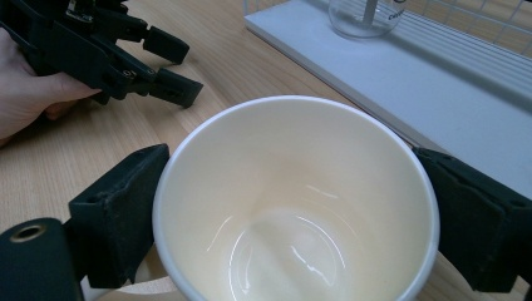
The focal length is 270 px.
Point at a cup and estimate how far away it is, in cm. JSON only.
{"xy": [295, 201], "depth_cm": 13.2}
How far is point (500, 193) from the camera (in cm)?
6.5
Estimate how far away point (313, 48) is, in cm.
26.7
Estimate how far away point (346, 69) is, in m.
0.242
